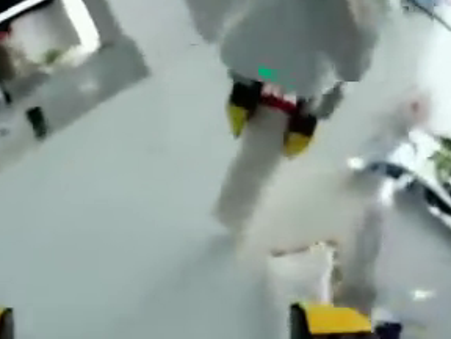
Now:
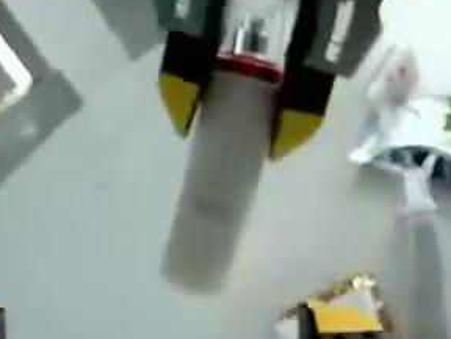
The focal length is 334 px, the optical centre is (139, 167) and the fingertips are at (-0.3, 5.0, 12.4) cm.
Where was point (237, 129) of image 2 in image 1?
[267, 137]
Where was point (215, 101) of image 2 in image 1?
[256, 120]
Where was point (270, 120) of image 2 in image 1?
[284, 135]
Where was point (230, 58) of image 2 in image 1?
[268, 97]
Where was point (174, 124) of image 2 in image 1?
[231, 130]
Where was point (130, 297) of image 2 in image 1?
[167, 231]
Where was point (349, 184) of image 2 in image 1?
[341, 180]
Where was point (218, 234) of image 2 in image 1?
[247, 198]
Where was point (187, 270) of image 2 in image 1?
[225, 217]
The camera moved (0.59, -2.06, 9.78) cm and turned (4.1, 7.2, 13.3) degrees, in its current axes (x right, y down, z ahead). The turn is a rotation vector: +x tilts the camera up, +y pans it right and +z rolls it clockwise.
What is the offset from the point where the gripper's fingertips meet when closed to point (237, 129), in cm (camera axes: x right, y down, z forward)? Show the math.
In image 1: (267, 137)
Lens distortion: too large to triangulate
Estimated depth: about 15.3 cm
Right of the camera = (x - centre x) * depth / focal length = (237 - 139) * 15.3 / 334 = 4.5 cm
Down from the camera = (y - centre y) * depth / focal length = (129 - 167) * 15.3 / 334 = -1.7 cm
Offset = (right, down, depth) - fingertips = (4.5, -1.7, 15.3) - (-0.3, 5.0, 12.4) = (4.8, -6.7, 2.9) cm
Between the fingers? no
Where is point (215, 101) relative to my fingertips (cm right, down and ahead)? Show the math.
In image 1: (256, 120)
Lens distortion: too large to triangulate
Estimated depth: about 15.6 cm
Right of the camera: about 3.7 cm
Down from the camera: about -3.2 cm
Offset = (right, down, depth) - fingertips = (3.7, -3.2, 15.6) - (-0.3, 5.0, 12.4) = (4.0, -8.2, 3.2) cm
Between the fingers? no
